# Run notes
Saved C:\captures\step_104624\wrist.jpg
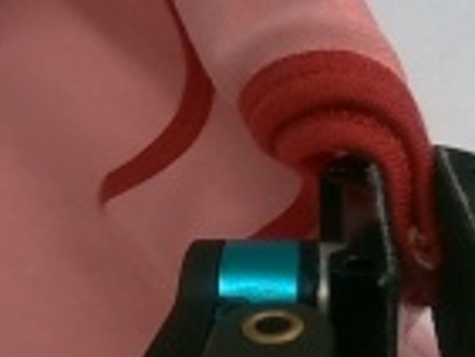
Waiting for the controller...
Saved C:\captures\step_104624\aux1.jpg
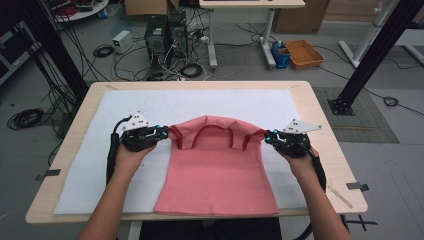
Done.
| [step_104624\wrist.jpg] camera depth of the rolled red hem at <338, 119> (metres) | 0.115 |
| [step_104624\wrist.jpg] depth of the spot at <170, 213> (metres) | 0.206 |
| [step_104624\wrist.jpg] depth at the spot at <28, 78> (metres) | 0.264 |
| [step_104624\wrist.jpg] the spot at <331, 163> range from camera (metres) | 0.114 |
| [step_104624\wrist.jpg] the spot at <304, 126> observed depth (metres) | 0.117 |
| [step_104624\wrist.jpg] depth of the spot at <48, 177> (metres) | 0.230 |
